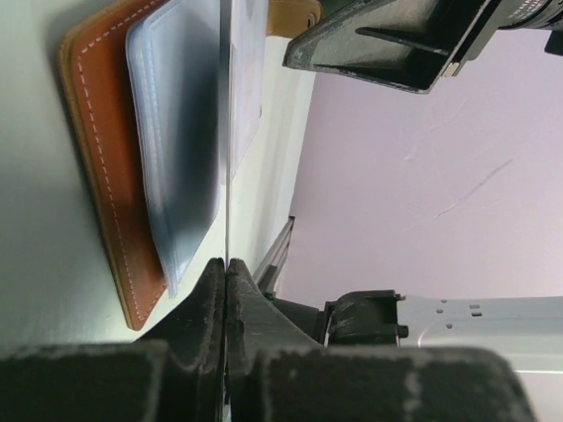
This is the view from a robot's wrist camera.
depth to the card at x=226, y=128 - 17 cm
depth to the surface at x=519, y=281 - 71 cm
depth to the surface at x=281, y=190 - 51 cm
